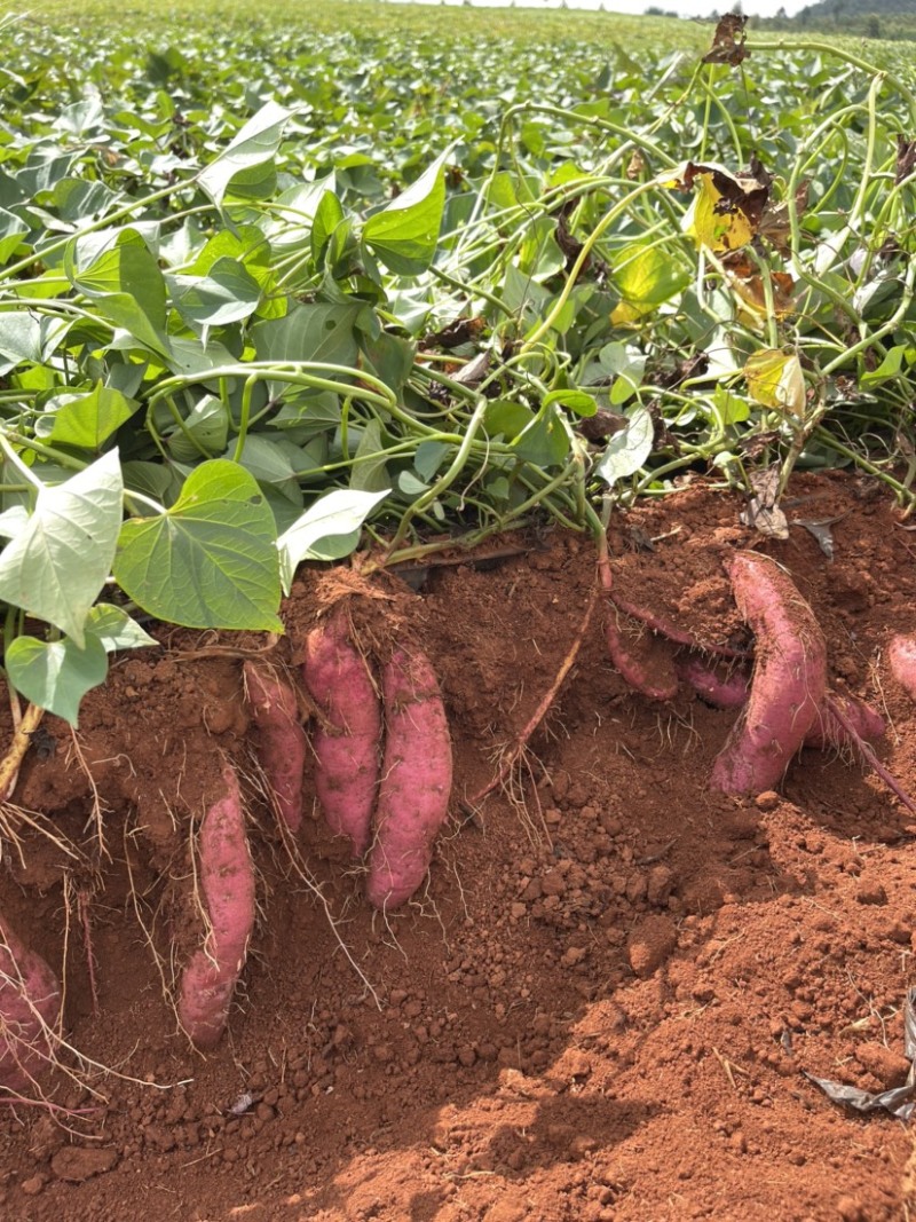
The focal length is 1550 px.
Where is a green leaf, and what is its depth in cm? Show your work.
Position in the image: (205, 554)
Edge pixels: (154, 615), (260, 491)
Apparent size = √((260 − 154)² + (615 − 491)²) = 163 px
Physical size ≈ 9.6 cm
Distance = focal length × physical size / apparent size = 1550 × 9.6 / 163 = 91.3 cm
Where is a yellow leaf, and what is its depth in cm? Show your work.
Position in the image: (715, 221)
Edge pixels: (694, 179), (736, 250)
Apparent size = √((736 − 694)² + (250 − 179)²) = 82 px
Physical size ≈ 6.4 cm
Distance = focal length × physical size / apparent size = 1550 × 6.4 / 82 = 121.0 cm
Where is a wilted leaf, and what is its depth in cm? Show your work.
Position in the image: (721, 204)
Edge pixels: (665, 176), (760, 221)
Apparent size = √((760 − 665)² + (221 − 176)²) = 105 px
Physical size ≈ 8.0 cm
Distance = focal length × physical size / apparent size = 1550 × 8.0 / 105 = 118.1 cm
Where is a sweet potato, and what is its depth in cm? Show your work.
Position in the image: (220, 917)
Edge pixels: (205, 1047), (233, 769)
Apparent size = √((233 − 205)² + (1047 − 769)²) = 279 px
Physical size ≈ 19.0 cm
Distance = focal length × physical size / apparent size = 1550 × 19.0 / 279 = 105.6 cm
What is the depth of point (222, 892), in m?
1.05
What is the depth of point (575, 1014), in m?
1.06
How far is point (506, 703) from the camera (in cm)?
116.9
